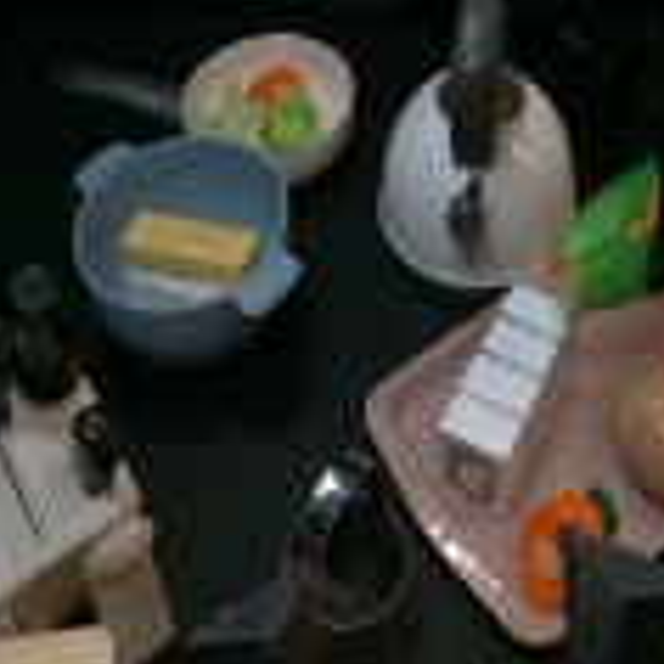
**Question:** How far is pixel x=576, y=458 from me, looking through this camera? [centimetres] Format: JSON
**Answer:** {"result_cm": 45.2}

**Question:** Judging from the image, how far is pixel x=503, y=402 from pixel x=514, y=244? [centimetres] Format: JSON
**Answer:** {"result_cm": 12.2}

**Question:** What's the range from the camera to pixel x=503, y=402? [centimetres] Format: JSON
**Answer:** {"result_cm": 42.3}

**Question:** Judge whether pixel x=514, y=244 lies more than 100 centimeters away from the camera. Format: JSON
**Answer:** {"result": false}

**Question:** how far is pixel x=531, y=244 from pixel x=576, y=458 in real life
[centimetres] Format: JSON
**Answer:** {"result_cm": 11.7}

